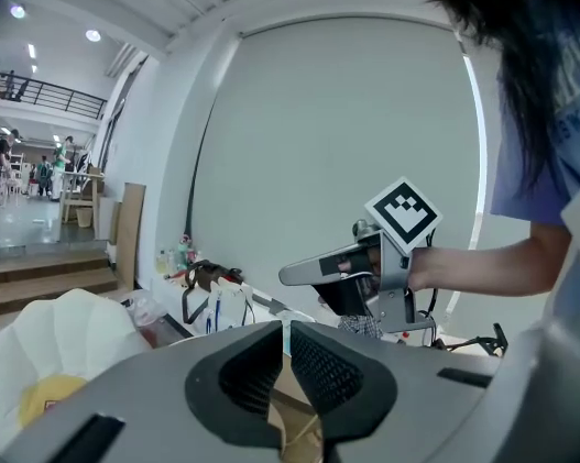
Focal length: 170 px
Prompt: Depth reading at the surface at x=379, y=123 in millimetres?
Response: 669

Prompt: Depth reading at the surface at x=172, y=307 in millimetres?
Response: 955

Prompt: Depth reading at the surface at x=237, y=231 in millimetres?
Response: 1016

Prompt: Depth reading at the surface at x=242, y=179 in millimetres?
Response: 990

Prompt: Depth reading at the surface at x=206, y=268 in millimetres?
Response: 1026

Prompt: Depth reading at the surface at x=230, y=139 in millimetres?
Response: 1030

Prompt: Please tell me the depth of the surface at x=138, y=160 as seen from the camera. Use millimetres.
Response: 1176

